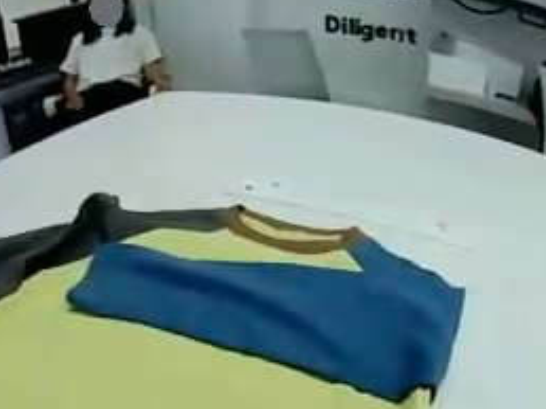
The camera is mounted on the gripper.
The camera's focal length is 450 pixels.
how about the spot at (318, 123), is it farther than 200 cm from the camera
no

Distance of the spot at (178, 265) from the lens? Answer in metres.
0.366 m

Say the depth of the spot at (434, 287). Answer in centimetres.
36.6 cm

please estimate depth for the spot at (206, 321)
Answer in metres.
0.309 m

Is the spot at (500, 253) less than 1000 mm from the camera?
yes

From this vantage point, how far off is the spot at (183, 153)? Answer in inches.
26.6 in

